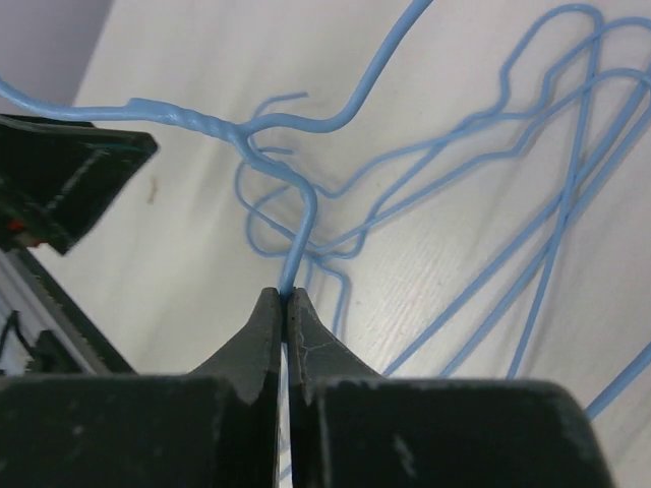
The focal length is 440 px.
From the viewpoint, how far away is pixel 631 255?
0.252 m

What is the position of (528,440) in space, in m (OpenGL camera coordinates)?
(0.014, -0.014, -0.033)

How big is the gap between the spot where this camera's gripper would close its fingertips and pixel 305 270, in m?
0.198

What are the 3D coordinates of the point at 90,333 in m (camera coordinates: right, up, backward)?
(-0.262, -0.100, -0.466)

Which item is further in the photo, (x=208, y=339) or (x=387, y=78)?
(x=208, y=339)

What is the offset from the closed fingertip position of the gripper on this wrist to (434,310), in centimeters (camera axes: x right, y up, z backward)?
(8.5, -2.7, -14.8)

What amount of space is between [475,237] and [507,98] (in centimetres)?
9.1

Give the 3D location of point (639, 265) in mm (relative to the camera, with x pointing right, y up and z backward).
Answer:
(168, -12, -250)

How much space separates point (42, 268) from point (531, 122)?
55.2 cm

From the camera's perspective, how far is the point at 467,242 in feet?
0.959

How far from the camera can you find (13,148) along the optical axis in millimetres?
190

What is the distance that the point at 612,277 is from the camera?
254 millimetres

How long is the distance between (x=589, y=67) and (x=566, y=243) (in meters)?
0.105

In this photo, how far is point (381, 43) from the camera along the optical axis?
33.9 centimetres

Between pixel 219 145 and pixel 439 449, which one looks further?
pixel 219 145

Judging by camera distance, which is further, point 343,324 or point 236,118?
point 236,118

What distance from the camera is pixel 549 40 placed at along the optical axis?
0.932 ft

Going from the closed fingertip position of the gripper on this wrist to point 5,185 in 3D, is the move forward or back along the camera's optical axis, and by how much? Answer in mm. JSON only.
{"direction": "forward", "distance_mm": 41}

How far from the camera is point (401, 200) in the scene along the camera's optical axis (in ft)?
1.038

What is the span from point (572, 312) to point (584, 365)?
0.096 ft

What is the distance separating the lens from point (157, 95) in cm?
45.8

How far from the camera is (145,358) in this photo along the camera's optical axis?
42.0 cm

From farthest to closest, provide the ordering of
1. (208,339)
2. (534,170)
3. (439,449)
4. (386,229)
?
(208,339) → (386,229) → (534,170) → (439,449)

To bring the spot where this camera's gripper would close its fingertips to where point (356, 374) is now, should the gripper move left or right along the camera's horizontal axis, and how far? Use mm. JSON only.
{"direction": "right", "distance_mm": 19}

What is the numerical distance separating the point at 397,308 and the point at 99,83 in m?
0.455

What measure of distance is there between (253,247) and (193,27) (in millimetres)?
248

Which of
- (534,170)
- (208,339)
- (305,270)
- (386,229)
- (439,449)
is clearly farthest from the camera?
(208,339)
